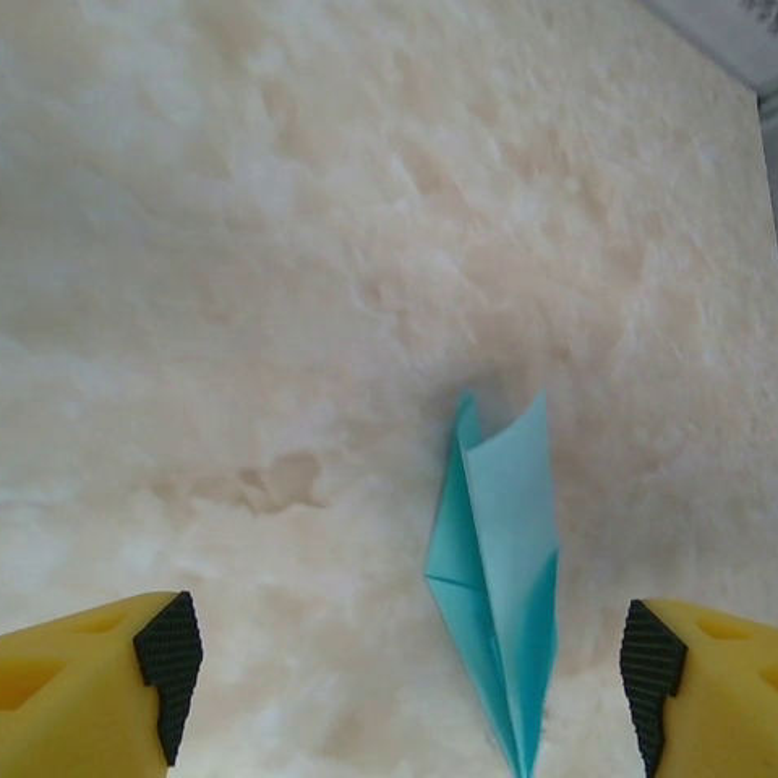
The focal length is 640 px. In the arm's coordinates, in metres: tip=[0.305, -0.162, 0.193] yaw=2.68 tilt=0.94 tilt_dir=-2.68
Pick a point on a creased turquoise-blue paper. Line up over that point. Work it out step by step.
Creased turquoise-blue paper: at (490, 574)
Going straight down, the gripper lands at: (90, 580)
Offset right in the picture ≈ 0.182 m
Offset up in the picture ≈ 0.001 m
Picture right, in the arm's axes = (cos(yaw), sin(yaw)) = (cos(2.68), sin(2.68)) = (-0.895, 0.445)
Picture up, in the arm's axes = (-sin(yaw), cos(yaw)) = (-0.445, -0.895)
Move = offset right × picture right + offset up × picture up = 0.182 × (-0.895, 0.445) + 0.001 × (-0.445, -0.895) = (-0.163, 0.080) m
Goal = tip + move = (0.305, -0.162) + (-0.163, 0.080) = (0.142, -0.082) m
Length of the move = √((-0.163)² + 0.080²) = 0.182 m
Lined up to begin with (within 0.02 m)? 0.182 ≥ 0.02, so no
